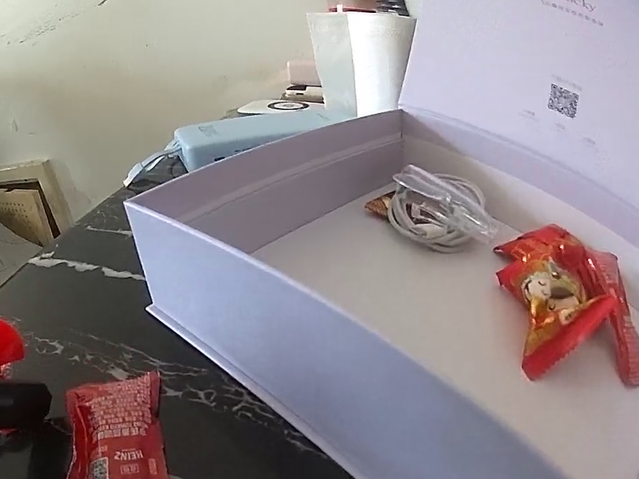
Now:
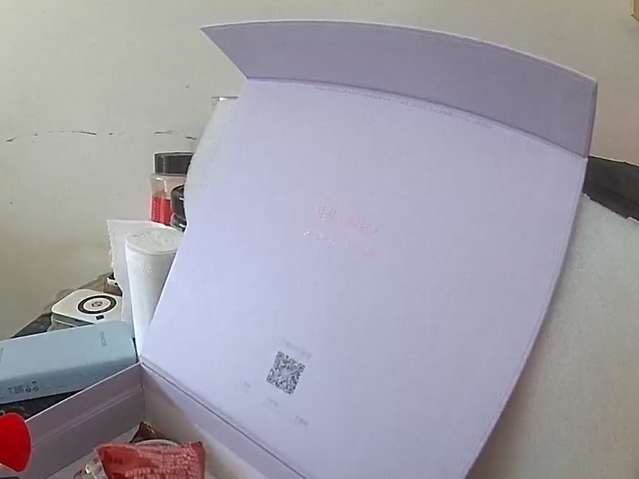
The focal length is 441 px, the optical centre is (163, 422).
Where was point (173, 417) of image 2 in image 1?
[443, 159]
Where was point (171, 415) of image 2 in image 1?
[440, 157]
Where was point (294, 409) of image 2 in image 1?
[580, 131]
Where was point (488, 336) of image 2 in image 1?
out of view
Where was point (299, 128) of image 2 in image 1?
out of view
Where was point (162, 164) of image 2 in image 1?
out of view
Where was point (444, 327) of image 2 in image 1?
out of view
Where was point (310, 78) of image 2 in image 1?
out of view
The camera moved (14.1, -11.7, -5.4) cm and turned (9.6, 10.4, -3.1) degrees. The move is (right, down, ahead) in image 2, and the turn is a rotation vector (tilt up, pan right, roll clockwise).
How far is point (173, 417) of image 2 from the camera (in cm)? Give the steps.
In image 1: (443, 159)
Lens distortion: too large to triangulate
Depth by eye ≈ 31.1 cm
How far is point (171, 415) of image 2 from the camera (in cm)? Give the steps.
In image 1: (440, 157)
Lens distortion: too large to triangulate
Depth by eye ≈ 31.4 cm
